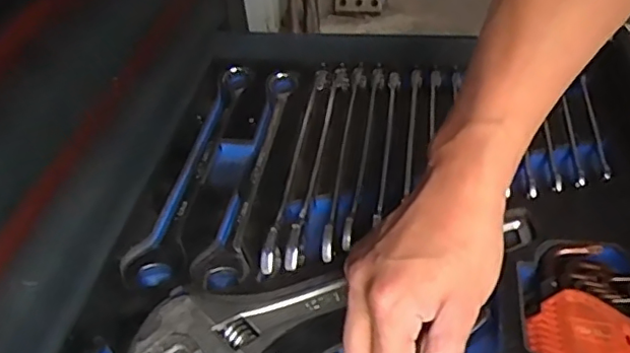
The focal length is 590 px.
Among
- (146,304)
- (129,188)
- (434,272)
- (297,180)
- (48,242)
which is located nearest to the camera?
(434,272)

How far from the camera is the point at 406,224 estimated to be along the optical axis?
32.2 centimetres

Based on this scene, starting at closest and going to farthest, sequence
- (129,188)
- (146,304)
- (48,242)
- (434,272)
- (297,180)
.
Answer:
(434,272) < (48,242) < (146,304) < (129,188) < (297,180)

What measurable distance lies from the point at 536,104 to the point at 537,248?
5.43 inches

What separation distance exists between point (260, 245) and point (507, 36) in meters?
0.219

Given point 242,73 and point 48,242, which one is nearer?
point 48,242

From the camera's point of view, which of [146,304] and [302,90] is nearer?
[146,304]

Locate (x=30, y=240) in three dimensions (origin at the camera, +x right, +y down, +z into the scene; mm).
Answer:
(-165, 37, 342)

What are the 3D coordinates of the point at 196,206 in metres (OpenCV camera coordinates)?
(-0.098, 0.025, 0.489)

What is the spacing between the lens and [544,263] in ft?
1.364

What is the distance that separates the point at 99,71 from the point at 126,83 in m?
0.041

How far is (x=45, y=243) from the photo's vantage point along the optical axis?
0.356m

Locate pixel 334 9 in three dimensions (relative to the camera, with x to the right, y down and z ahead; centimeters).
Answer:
(7.0, -59.0, 208.3)

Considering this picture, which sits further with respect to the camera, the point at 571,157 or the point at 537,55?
the point at 571,157

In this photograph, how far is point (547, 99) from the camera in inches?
13.04

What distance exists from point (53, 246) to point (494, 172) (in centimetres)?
26.5

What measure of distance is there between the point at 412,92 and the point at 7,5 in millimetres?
361

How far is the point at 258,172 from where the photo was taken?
514 mm

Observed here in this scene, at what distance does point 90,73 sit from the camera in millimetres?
384

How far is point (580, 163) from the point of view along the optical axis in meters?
0.508

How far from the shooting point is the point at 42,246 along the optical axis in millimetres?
352

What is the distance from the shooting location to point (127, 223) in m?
0.447
